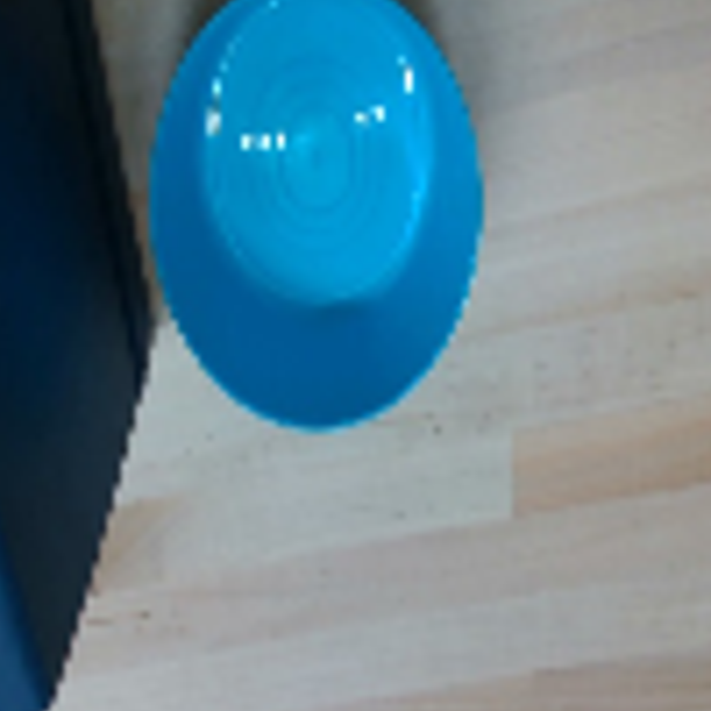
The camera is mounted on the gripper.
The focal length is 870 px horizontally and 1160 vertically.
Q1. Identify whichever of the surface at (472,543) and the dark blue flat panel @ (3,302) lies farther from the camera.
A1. the surface at (472,543)

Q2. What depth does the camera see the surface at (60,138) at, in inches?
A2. 10.7 inches

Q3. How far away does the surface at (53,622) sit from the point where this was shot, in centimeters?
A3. 23.4 centimeters

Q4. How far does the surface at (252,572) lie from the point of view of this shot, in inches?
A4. 15.4 inches

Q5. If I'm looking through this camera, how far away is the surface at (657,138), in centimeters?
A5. 33.3 centimeters

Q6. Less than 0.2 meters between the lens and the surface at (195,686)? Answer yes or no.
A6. no

